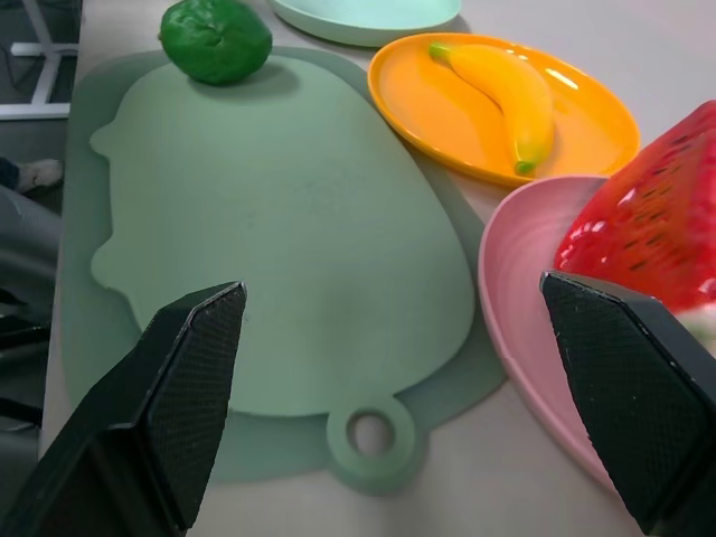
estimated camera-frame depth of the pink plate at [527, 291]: 21.6 cm
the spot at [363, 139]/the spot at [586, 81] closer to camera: the spot at [363, 139]
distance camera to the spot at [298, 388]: 17.4 cm
